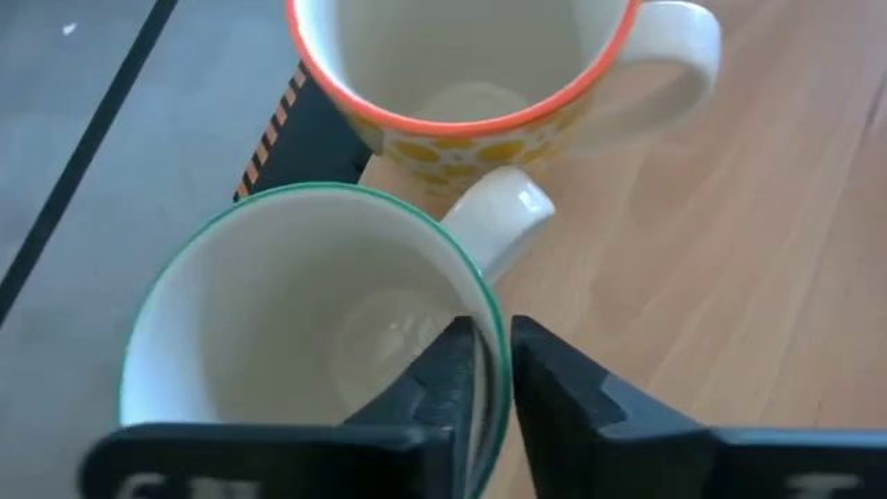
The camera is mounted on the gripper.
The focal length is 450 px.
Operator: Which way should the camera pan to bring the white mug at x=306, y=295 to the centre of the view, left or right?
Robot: Left
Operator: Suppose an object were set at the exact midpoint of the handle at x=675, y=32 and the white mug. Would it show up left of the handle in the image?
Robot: Yes
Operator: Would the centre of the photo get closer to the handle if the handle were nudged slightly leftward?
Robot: Yes
